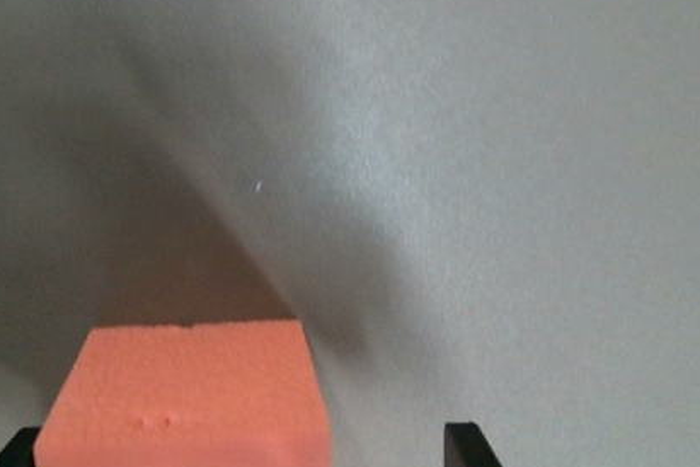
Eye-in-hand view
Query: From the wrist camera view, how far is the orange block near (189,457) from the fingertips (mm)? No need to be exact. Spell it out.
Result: Forty-one millimetres
